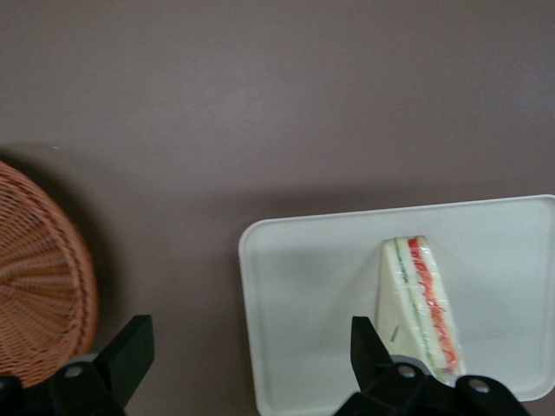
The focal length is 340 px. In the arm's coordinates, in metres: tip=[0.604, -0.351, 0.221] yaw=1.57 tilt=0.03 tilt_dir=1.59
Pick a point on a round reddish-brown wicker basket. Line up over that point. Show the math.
Round reddish-brown wicker basket: at (48, 302)
Spot straight below the gripper: (262, 228)
Offset right in the picture ≈ -0.237 m
Offset up in the picture ≈ -0.077 m
Picture right, in the arm's axes = (cos(yaw), sin(yaw)) = (cos(1.57), sin(1.57)) = (0.001, 1.000)
Picture up, in the arm's axes = (-sin(yaw), cos(yaw)) = (-1.000, 0.001)
Move = offset right × picture right + offset up × picture up = -0.237 × (0.001, 1.000) + (-0.077) × (-1.000, 0.001) = (0.077, -0.237) m
New position = tip + move = (0.604, -0.351) + (0.077, -0.237) = (0.681, -0.588) m
Distance to move = √(0.077² + (-0.237)²) = 0.249 m
Lined up already (within 0.02 m)? 0.249 ≥ 0.02, so no
